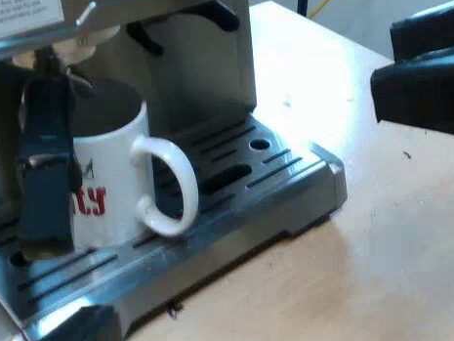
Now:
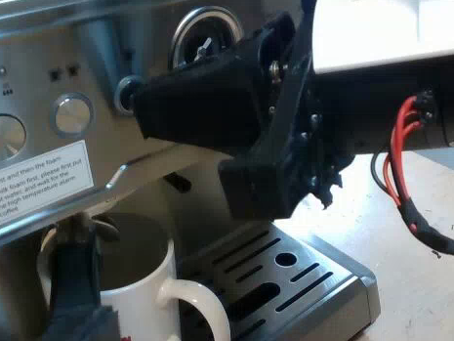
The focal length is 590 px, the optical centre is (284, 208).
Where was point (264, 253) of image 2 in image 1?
[239, 139]
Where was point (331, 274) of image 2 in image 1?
[301, 159]
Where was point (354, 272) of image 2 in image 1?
[323, 158]
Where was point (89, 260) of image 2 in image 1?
[62, 96]
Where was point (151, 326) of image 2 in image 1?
[125, 181]
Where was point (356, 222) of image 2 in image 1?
[334, 123]
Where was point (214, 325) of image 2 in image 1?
[183, 180]
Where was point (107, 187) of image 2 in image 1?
[77, 23]
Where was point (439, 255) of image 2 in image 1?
[409, 155]
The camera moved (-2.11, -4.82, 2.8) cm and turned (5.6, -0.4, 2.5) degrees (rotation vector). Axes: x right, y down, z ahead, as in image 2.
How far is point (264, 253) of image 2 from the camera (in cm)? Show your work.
Same point in image 1: (239, 139)
Lens distortion: small
With the camera's turn undone = (239, 139) rotated by (-5.6, 0.4, -2.5) degrees = (242, 199)
Parallax in y = 199 - 253 = -54 px
Pixels from centre = 199 - 208 = -9 px
Depth = (focal length * move down - pixels from centre * move ahead) / parallax = (590 * (-4.82) - (-9) * 2.8) / (-54) = (-2843.8 - (-25.2)) / (-54) = -2818.6 / (-54) = 52.2 cm
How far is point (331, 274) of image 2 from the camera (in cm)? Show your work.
Same point in image 1: (301, 159)
Lens distortion: small
With the camera's turn undone = (301, 159) rotated by (-5.6, 0.4, -2.5) degrees = (304, 216)
Parallax in y = 216 - 274 = -58 px
Pixels from centre = 216 - 208 = 8 px
Depth = (focal length * move down - pixels from centre * move ahead) / parallax = (590 * (-4.82) - 8 * 2.8) / (-58) = (-2843.8 - 22.4) / (-58) = -2866.2 / (-58) = 49.4 cm
